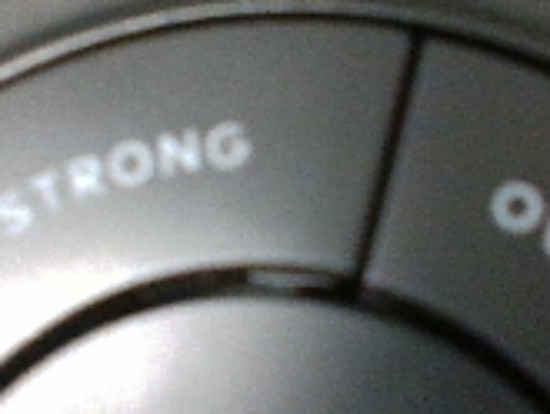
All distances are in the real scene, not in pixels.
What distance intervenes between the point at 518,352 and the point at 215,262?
0.01 meters

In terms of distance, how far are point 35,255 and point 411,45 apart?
0.02 meters

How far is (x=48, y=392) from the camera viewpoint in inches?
2.04

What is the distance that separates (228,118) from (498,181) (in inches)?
0.55

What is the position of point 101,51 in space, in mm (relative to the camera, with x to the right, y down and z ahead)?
(-9, -8, 54)

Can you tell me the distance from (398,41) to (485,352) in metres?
0.02

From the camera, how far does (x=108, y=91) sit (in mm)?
54

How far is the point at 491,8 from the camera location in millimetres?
51

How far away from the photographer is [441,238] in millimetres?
49

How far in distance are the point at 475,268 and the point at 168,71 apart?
0.061ft

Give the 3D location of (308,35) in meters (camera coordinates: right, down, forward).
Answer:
(0.002, -0.009, 0.052)

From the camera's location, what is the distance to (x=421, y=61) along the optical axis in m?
0.05

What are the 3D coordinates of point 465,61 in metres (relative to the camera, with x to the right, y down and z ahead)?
(0.009, -0.007, 0.050)

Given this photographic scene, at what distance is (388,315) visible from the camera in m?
0.05

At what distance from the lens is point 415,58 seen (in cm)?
5.1

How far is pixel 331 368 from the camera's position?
1.94 inches

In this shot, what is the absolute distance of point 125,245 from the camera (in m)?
0.05
